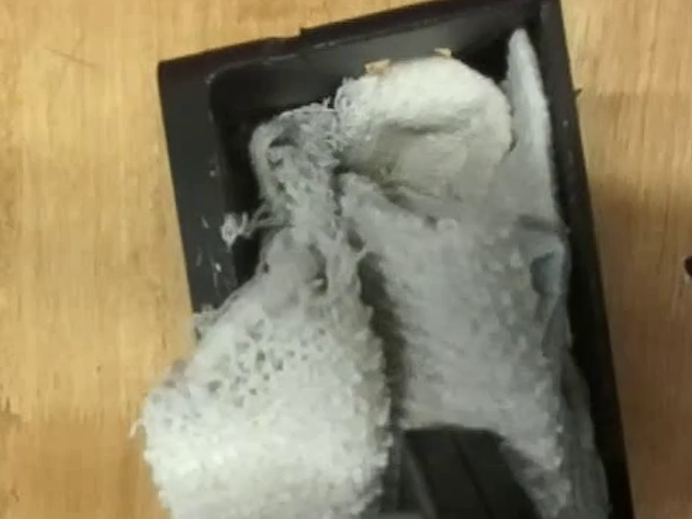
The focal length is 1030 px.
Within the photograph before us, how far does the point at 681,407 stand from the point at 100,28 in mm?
226

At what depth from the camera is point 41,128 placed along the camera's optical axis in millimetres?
356

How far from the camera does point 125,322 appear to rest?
351 mm

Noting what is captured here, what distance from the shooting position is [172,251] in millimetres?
349

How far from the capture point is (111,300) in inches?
13.83

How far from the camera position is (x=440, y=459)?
0.503 feet

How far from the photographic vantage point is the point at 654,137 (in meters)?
0.327

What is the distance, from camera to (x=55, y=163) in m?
0.355

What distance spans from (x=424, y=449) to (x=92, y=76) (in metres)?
0.239

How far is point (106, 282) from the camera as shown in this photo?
35.2 centimetres

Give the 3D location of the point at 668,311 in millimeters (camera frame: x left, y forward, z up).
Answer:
(-98, 325, -17)

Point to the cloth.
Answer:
(452, 311)

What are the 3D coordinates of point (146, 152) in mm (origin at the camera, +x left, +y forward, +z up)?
(68, 351, 36)
